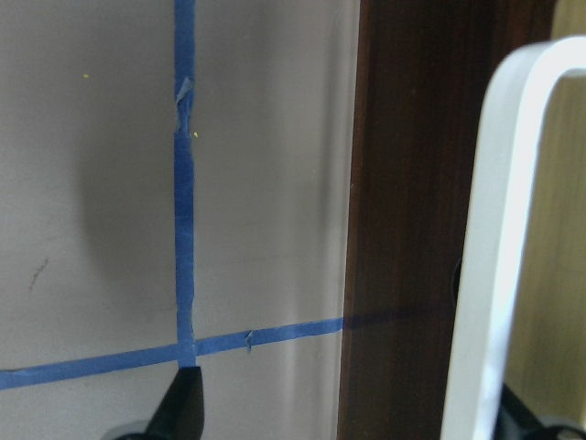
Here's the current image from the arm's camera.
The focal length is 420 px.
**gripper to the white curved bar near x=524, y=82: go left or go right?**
right

